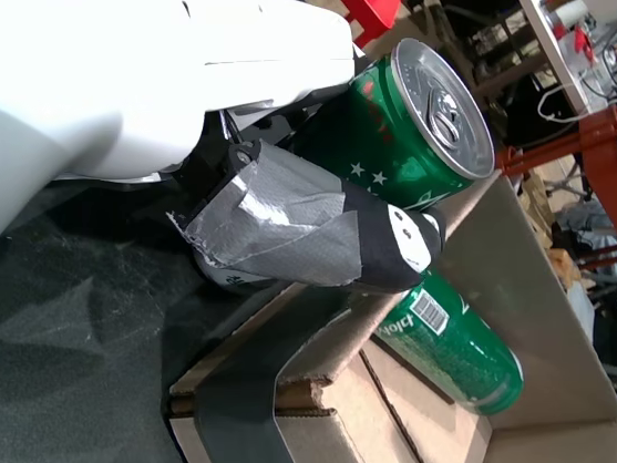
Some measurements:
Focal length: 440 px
### What is the distance between the camera and pixel [410, 381]? (Unit: inches)
Roughly 11.1 inches.

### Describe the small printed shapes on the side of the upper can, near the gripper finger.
There are small white stars printed on its side.

### Estimate depth: pixel [599, 236]. (Unit: inches)
The depth is 54.8 inches.

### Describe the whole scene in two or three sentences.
A white robot gripper with a black finger wrapped in grey tape is at a green can with a silver top. Another green can lies in an open cardboard box next to a black surface. The background is cluttered, with red items, cables and other objects.

### The barcode label at [429, 311] and pixel [538, 355]: how much farther off is the second one? (Unit: inches)
2.2 inches.

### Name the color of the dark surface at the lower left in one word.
Black

